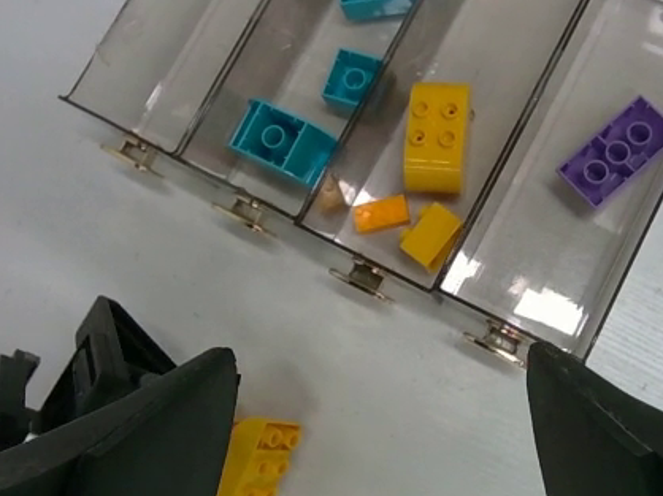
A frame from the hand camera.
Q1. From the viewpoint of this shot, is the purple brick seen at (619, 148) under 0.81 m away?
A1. Yes.

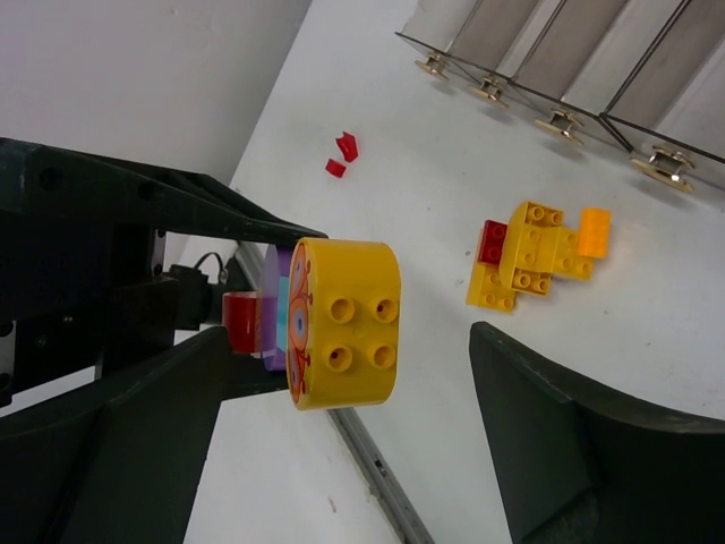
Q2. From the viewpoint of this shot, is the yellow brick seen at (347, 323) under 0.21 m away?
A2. Yes.

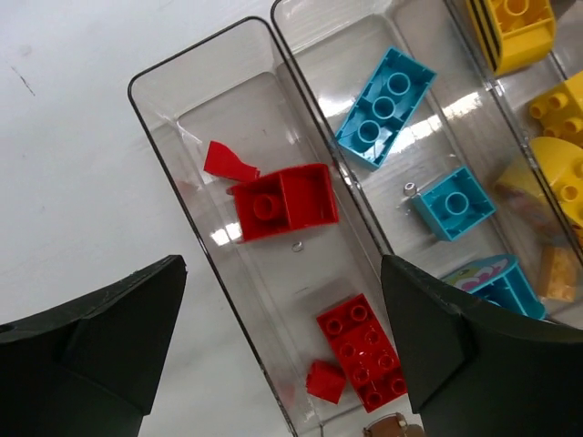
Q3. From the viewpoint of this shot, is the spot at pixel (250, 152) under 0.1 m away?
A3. No.

